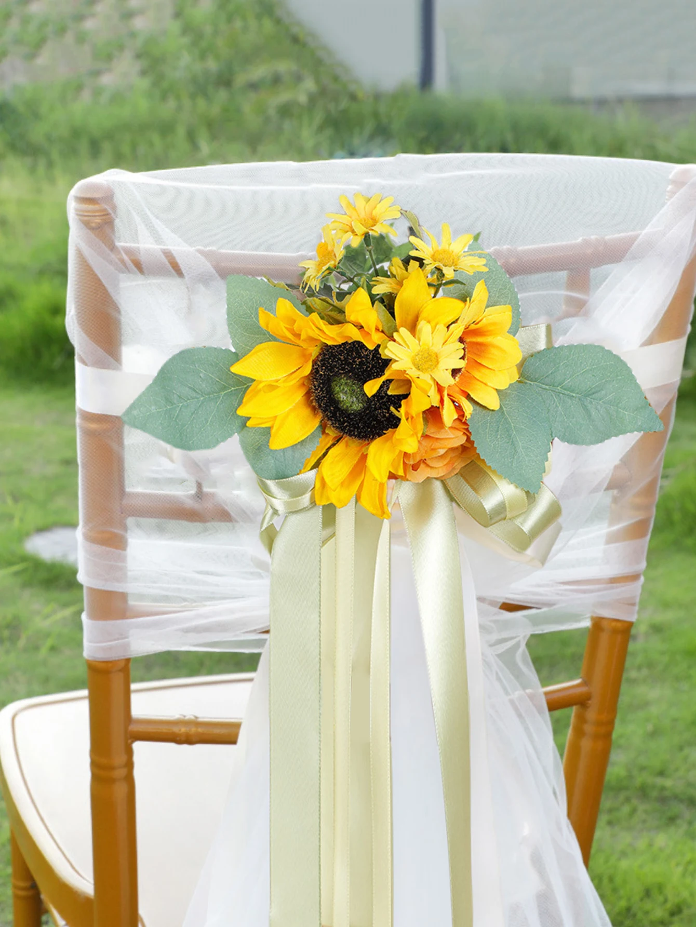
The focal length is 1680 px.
- the sunflower seen at <332, 400> camera depth: 1035 mm
- foreground pick, the artificial flower bouquet seen at <390, 371> vs the spot at <133, 593>: the artificial flower bouquet seen at <390, 371>
- the green leaf seen at <588, 393> range from camera: 1084 mm
- depth reading for the dark sunflower center seen at <350, 392>: 1029 mm
- est. distance the green leaf seen at <588, 393> to the dark sunflower center seen at <350, 392>: 163 mm
- depth reading for the spot at <539, 768>: 1310 mm
